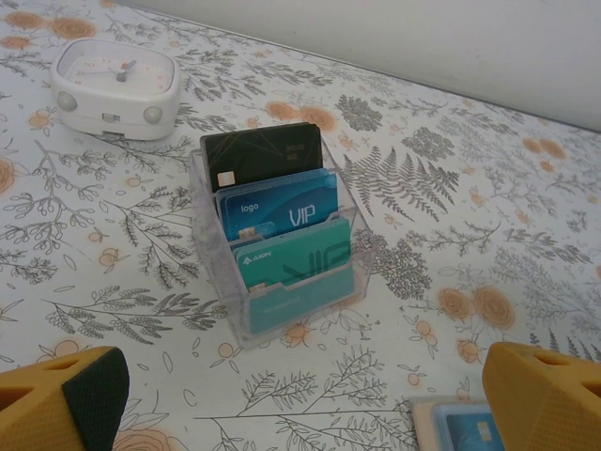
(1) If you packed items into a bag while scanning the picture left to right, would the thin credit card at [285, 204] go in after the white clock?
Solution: yes
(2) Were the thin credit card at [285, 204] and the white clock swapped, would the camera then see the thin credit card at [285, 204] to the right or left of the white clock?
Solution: left
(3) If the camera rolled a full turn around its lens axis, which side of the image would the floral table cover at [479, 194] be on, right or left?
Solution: right
